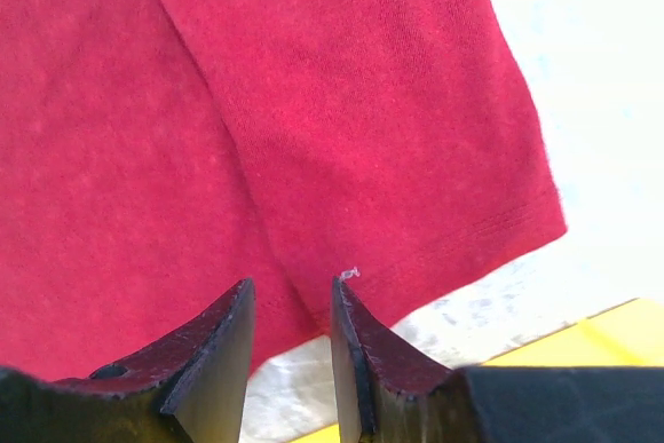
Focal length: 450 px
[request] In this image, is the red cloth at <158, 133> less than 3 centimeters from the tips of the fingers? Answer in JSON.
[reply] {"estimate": false}
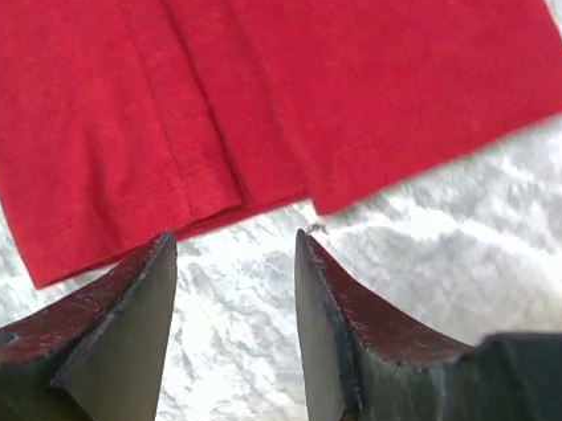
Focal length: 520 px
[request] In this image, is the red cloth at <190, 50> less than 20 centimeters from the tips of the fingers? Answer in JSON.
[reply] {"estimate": true}
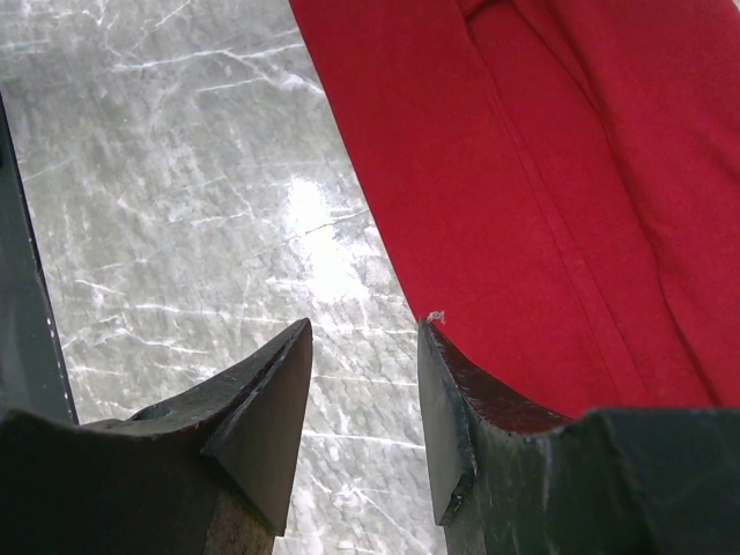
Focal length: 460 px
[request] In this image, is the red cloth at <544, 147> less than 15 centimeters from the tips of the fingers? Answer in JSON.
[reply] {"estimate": false}
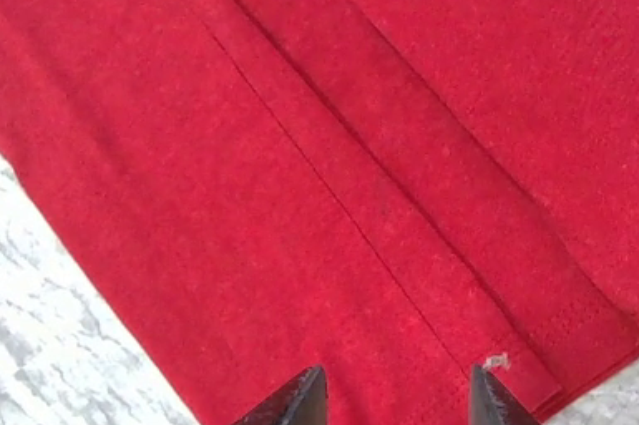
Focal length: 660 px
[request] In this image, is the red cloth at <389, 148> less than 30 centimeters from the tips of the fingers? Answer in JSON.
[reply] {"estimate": true}
